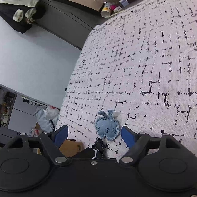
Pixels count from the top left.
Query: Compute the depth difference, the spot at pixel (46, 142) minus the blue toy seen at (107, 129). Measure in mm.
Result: Around -150 millimetres.
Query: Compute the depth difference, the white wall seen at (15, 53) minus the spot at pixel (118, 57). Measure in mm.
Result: Around 687 millimetres.
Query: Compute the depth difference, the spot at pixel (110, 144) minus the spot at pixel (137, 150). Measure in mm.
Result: Around 161 millimetres.
